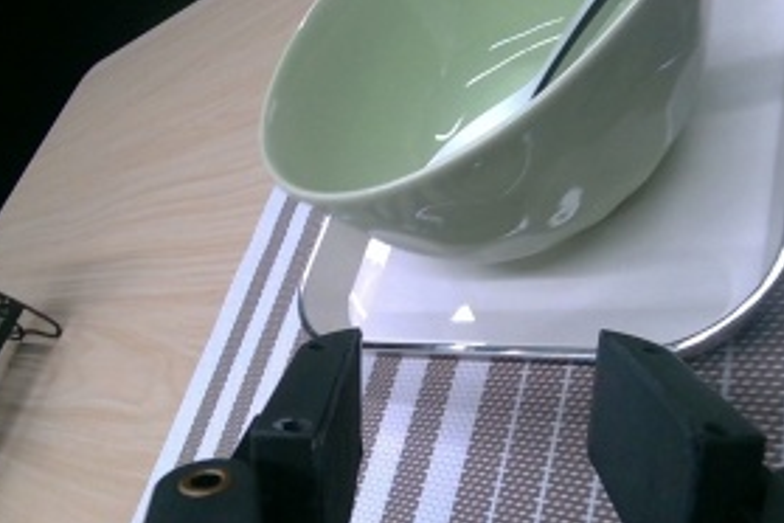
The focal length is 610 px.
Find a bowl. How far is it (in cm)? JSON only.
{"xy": [400, 66], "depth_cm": 19.9}
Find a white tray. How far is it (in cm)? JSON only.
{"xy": [670, 271], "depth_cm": 15.4}
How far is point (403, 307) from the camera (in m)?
0.207
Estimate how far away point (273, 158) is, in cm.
16.3
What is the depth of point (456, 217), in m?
0.135
